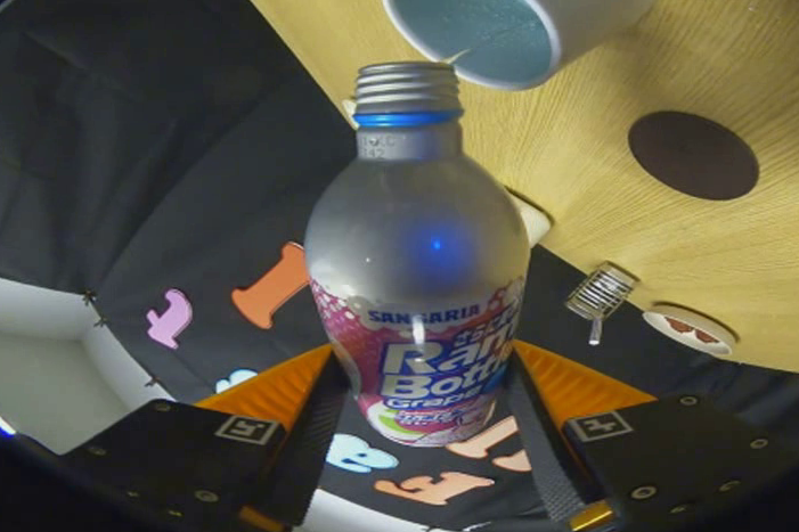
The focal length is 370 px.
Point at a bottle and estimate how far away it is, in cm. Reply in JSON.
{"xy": [416, 240], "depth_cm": 8.5}
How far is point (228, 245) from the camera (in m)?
0.68
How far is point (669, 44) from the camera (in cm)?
11.2
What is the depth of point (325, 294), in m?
0.10
